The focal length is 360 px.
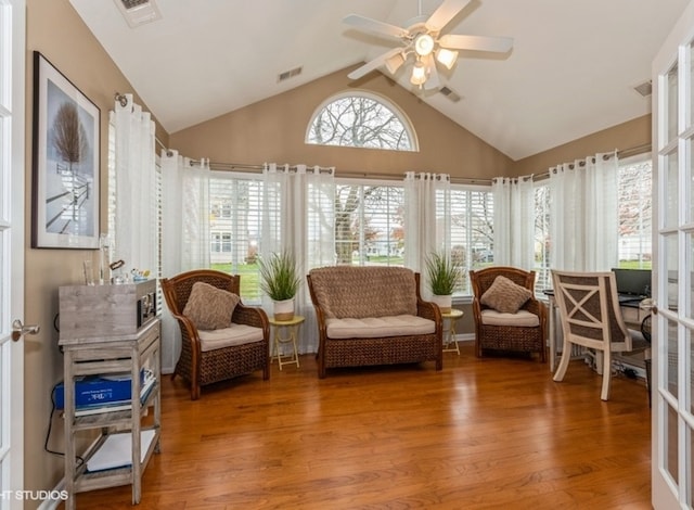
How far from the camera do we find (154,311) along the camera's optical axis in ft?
6.96

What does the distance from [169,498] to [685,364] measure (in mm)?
2353

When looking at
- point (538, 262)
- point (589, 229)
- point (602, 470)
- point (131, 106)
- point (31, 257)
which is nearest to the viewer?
point (31, 257)

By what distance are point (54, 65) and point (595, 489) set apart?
344 centimetres

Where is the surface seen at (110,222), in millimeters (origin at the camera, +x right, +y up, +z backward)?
(-1582, 214, -2381)

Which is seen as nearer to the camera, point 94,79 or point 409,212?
point 94,79

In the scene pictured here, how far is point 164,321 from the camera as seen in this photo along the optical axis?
3566mm

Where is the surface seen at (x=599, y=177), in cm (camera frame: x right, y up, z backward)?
(267, 82, -377)

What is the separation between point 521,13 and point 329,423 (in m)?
3.66

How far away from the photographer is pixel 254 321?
3.54 m

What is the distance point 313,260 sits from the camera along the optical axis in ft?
14.0

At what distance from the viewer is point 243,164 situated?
13.7 ft

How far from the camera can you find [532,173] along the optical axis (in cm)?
482

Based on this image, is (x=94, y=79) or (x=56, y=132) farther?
(x=94, y=79)

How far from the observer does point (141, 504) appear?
5.70ft

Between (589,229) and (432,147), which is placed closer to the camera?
(589,229)

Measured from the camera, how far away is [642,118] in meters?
3.46

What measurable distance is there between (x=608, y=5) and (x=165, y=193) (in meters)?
4.08

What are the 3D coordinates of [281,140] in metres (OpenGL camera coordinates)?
(-0.80, 1.39, -4.33)

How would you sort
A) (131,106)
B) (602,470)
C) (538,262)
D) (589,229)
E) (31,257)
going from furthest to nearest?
1. (538,262)
2. (589,229)
3. (131,106)
4. (602,470)
5. (31,257)

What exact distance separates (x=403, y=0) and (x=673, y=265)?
321cm

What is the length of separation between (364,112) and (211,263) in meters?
2.71

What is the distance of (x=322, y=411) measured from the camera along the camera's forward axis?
275 centimetres
